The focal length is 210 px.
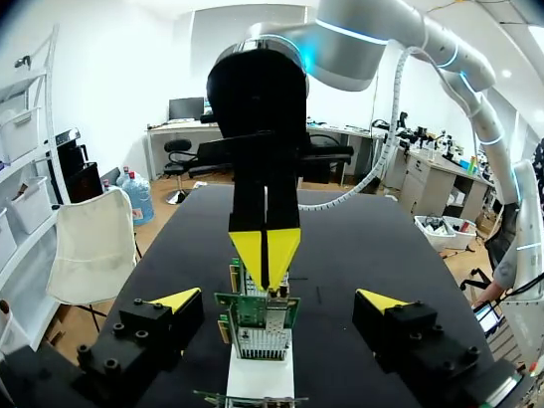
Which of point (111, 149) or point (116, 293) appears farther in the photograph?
point (111, 149)

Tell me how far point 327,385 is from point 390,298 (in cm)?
19.5

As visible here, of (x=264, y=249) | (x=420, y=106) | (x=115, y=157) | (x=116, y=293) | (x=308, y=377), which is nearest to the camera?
(x=264, y=249)

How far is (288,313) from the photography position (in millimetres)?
146

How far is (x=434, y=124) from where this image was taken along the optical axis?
2.331 meters

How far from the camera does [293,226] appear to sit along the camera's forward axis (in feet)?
0.450

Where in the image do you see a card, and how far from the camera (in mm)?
[258, 315], 152 mm

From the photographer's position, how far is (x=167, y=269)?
0.342 m

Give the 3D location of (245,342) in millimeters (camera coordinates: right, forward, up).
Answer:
(-27, 169, -133)

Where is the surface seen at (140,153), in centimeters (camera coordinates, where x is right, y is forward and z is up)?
(-174.2, 233.5, 68.9)

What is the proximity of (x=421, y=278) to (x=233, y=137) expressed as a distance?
43.0 cm

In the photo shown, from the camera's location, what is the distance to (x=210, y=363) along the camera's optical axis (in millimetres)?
202

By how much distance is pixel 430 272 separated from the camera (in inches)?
13.54

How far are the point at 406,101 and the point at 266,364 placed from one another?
333.1 cm

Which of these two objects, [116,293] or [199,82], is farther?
[199,82]

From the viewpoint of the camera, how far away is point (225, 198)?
0.598 m

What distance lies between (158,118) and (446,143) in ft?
13.252

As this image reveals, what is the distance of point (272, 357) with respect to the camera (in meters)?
0.185
